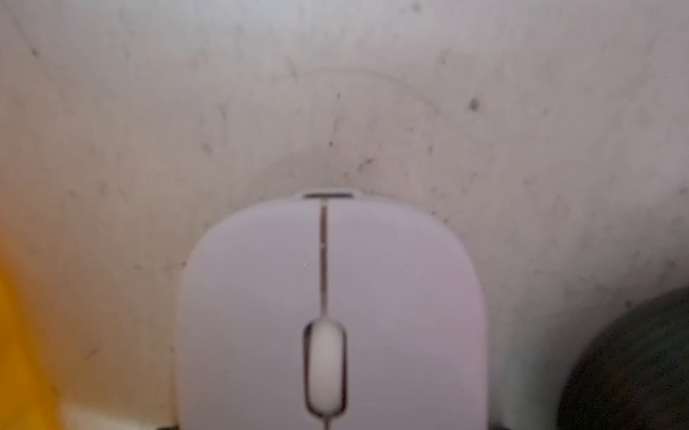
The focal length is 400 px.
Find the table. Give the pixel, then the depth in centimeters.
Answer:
(344, 29), 6.9 centimeters

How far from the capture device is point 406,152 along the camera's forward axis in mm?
76

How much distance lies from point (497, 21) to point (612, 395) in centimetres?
6.4

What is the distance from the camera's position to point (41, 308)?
8.9cm

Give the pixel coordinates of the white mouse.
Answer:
(332,302)

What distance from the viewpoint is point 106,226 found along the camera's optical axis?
0.08 m

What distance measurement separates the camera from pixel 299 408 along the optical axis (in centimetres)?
7.0

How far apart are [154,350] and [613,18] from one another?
11.0 cm

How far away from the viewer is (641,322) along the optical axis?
2.74 inches

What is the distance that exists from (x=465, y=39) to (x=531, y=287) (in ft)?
0.16

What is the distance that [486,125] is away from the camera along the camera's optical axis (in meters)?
0.07

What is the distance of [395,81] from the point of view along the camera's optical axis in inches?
2.81

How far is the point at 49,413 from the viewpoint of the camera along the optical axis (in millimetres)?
93

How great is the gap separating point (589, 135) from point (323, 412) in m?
0.07

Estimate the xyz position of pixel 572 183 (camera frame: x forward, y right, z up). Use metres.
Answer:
(0.076, 0.044, 0.006)

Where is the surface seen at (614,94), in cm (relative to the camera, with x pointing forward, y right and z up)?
(7.0, 4.8, 2.0)
